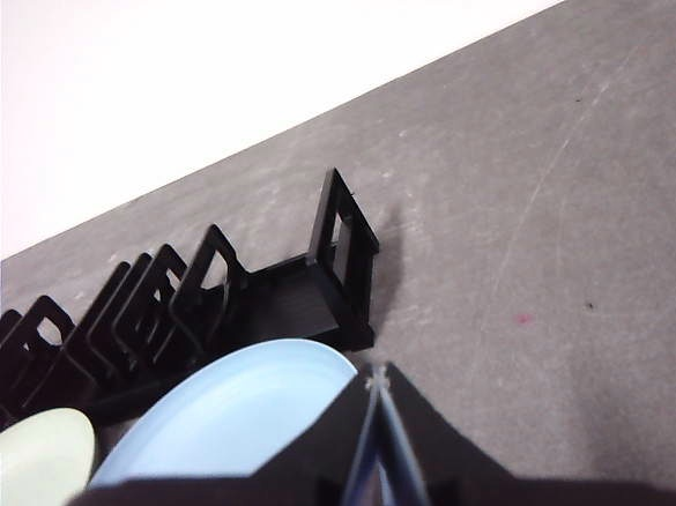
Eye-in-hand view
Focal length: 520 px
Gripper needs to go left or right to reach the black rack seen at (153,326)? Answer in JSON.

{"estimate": "left"}

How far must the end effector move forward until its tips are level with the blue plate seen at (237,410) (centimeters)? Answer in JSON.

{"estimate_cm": 16.3}

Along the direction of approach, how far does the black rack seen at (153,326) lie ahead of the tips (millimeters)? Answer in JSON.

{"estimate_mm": 248}

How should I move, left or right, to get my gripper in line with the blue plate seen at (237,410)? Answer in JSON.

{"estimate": "left"}

